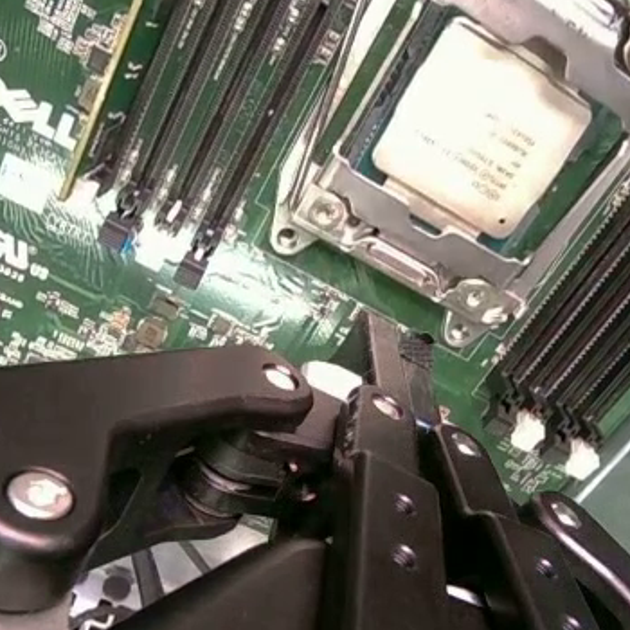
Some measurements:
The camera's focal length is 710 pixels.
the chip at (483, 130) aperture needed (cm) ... 4.2
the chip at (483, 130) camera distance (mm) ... 170
